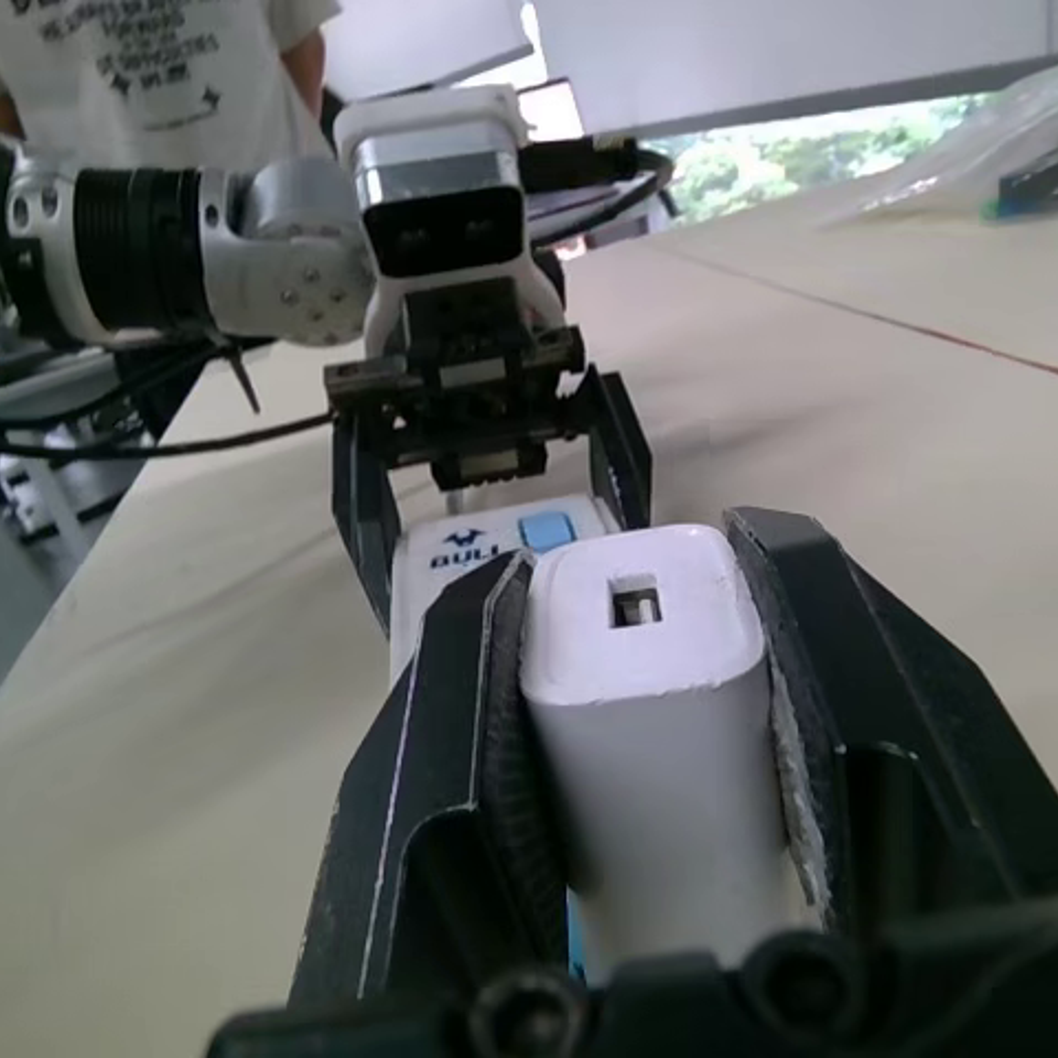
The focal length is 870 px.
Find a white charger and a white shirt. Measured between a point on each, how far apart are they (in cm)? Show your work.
White charger: at (651, 728), depth ≈ 7.2 cm
White shirt: at (106, 56), depth ≈ 103.5 cm
Difference across the image ≈ 80.5 cm
Depth difference = 103.5 - 7.2 = 96.3 cm
Total distance = √(difference across the image² + depth difference²) = √(80.5² + 96.3²) = 125.5 cm
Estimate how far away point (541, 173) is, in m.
0.216
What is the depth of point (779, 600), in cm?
7.3
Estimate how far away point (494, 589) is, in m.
0.084
